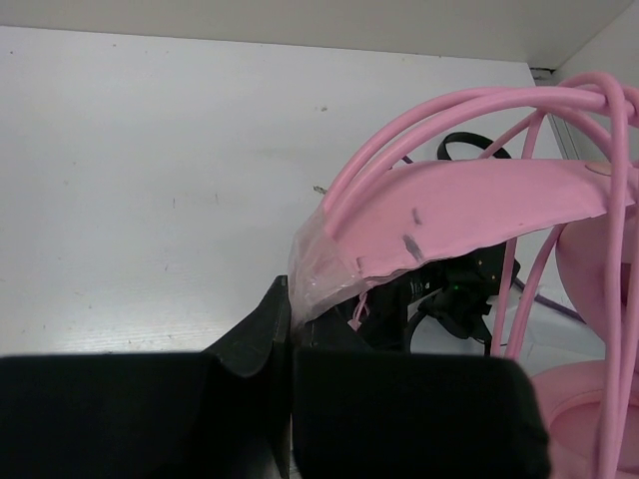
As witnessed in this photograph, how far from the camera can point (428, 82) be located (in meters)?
0.81

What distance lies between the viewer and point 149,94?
647mm

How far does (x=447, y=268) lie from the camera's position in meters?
0.43

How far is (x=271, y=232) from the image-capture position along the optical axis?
0.62 m

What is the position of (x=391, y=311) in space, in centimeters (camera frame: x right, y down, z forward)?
(7.3, 7.0, 39.9)

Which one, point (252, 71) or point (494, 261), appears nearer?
point (494, 261)

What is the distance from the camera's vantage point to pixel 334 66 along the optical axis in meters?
0.76

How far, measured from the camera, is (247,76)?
0.70 metres

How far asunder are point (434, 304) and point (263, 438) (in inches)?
17.66

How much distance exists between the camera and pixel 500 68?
882 mm

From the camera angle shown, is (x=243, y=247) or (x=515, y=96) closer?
(x=515, y=96)

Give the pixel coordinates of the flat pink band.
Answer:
(469, 205)

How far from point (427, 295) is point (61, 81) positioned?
2.114ft

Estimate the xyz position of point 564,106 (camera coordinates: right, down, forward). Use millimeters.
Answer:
(72, -40, 113)

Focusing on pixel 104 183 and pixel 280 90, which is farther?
pixel 280 90

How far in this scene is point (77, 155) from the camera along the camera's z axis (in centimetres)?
58.6

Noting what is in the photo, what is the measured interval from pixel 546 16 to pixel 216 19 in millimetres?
645

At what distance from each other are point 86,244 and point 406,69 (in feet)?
2.22
